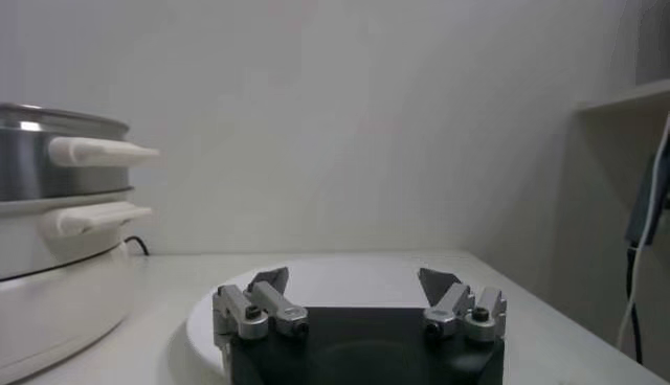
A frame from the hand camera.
(1) Quick one: depth of the spot at (294, 326)? Use centimetres.
Solution: 14.3
(2) Quick one: depth of the spot at (34, 252)? Use centimetres.
Solution: 27.4
(3) Quick one: depth of the spot at (652, 263)? Use centimetres.
Solution: 72.1
(4) Quick one: depth of the spot at (533, 76)? Use centimetres.
Solution: 68.2
(5) Quick one: depth of the spot at (48, 354)? Use centimetres.
Solution: 28.6
